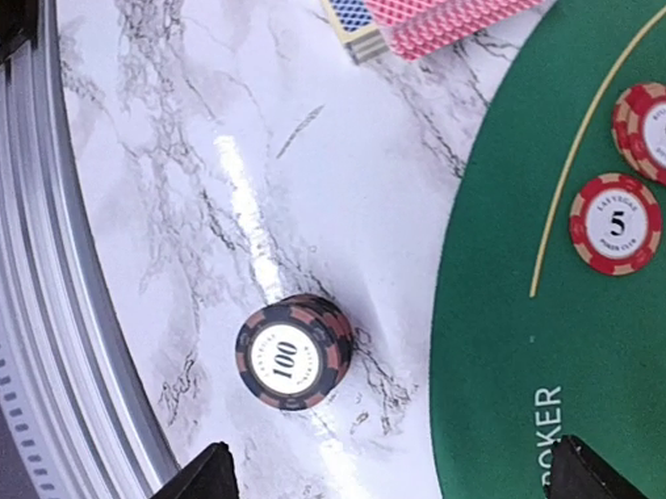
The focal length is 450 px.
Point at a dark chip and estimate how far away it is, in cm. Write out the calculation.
Position in the image: (293, 352)
Edge pixels: (254, 312), (334, 386)
Size in pixels = √((334 - 254)² + (386 - 312)²) = 109 px
Physical size ≈ 3.9 cm
Depth = focal length · physical size / size in pixels = 450 · 3.9 / 109 = 16.1 cm
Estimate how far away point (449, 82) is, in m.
0.174
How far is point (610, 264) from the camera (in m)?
0.161
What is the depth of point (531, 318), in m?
0.168
